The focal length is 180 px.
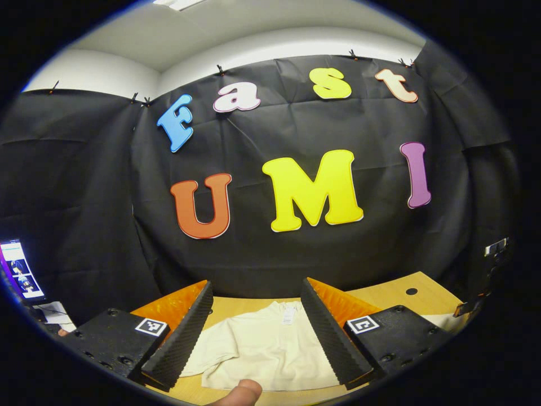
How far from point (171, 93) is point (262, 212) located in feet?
3.248

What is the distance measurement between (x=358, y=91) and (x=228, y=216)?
0.840 m

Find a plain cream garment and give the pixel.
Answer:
[261,344]

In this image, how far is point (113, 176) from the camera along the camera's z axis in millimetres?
667

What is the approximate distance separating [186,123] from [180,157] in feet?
0.682

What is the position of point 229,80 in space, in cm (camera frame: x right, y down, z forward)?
(-20.5, -73.7, 72.5)

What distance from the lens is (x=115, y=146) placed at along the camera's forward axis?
2.208ft

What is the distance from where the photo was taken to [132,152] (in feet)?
2.506

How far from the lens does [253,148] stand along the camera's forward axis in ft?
2.163

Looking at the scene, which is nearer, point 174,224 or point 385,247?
point 385,247

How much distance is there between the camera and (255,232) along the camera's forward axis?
2.156 feet

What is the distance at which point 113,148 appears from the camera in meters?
0.661

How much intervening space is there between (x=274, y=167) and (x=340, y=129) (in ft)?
1.020

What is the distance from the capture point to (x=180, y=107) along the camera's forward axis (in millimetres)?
754

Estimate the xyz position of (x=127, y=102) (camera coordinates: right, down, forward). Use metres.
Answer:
(-0.896, -0.747, 0.694)

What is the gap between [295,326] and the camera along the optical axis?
1.420 feet

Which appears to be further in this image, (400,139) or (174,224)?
(174,224)

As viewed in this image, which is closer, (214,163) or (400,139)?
(400,139)
